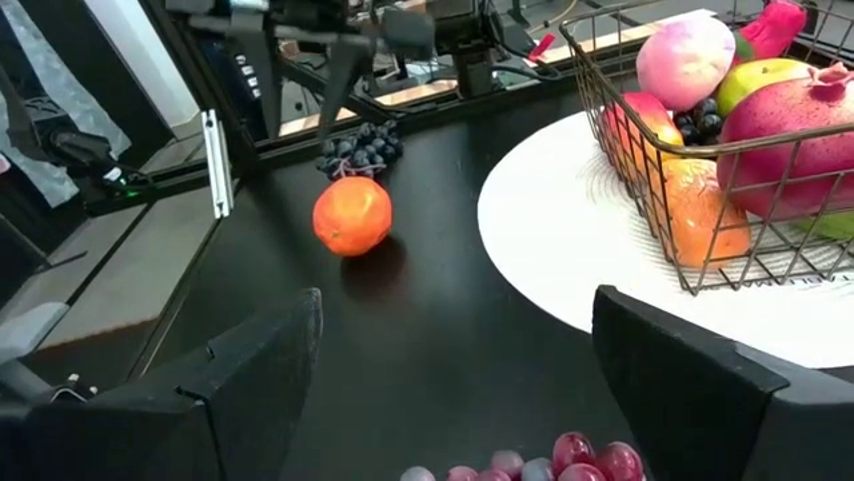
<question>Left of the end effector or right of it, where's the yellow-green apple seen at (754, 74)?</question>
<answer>Right.</answer>
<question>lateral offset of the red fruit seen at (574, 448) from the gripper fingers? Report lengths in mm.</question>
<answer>57 mm to the right.</answer>
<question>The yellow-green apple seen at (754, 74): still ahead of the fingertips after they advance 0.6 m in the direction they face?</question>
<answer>No.</answer>
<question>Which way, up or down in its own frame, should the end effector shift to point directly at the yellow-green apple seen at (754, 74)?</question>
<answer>Up.</answer>
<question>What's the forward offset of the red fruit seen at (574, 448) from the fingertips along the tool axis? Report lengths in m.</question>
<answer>0.052 m.</answer>
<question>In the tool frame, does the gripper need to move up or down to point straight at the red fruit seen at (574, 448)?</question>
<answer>Down.</answer>
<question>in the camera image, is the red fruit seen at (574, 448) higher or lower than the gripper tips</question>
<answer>Lower.</answer>
